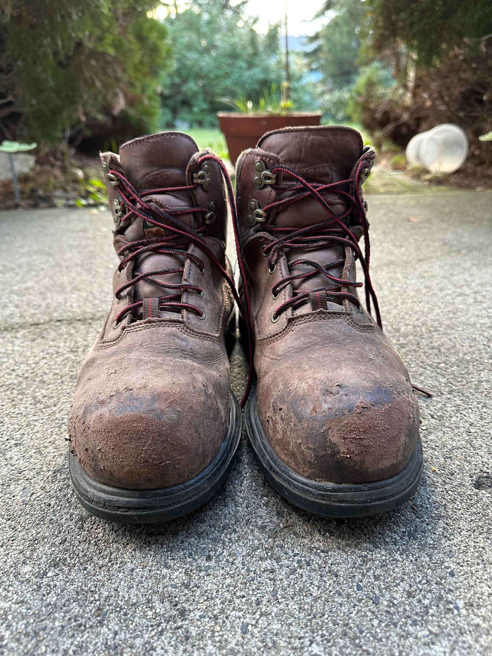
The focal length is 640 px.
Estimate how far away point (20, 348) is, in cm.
63.1
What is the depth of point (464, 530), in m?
0.398
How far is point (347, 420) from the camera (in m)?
0.391
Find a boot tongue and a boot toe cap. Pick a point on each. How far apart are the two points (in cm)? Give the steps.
Boot tongue: pixel (318, 169), depth ≈ 49.9 cm
Boot toe cap: pixel (339, 425), depth ≈ 39.1 cm
Gap in the image plane ≈ 18.4 cm
Depth gap = 49.9 − 39.1 = 10.8 cm
Total distance = √(gap in the image plane² + depth gap²) = √(18.4² + 10.8²) = 21.3 cm
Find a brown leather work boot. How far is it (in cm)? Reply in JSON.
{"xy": [320, 331], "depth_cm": 45.6}
